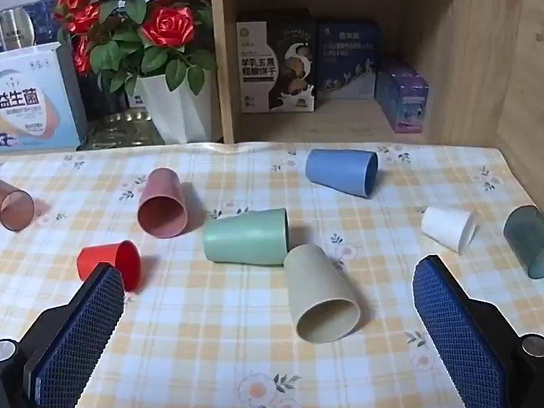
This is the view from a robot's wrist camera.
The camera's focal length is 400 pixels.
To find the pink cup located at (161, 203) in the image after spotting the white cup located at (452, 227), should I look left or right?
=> left
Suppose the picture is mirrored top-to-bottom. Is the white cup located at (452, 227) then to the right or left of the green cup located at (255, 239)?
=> right
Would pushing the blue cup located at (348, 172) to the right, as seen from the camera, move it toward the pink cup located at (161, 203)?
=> no
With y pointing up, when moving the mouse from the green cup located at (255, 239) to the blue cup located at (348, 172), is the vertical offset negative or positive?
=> positive
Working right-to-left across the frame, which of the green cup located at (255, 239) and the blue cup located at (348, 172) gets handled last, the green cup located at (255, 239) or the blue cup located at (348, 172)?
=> the green cup
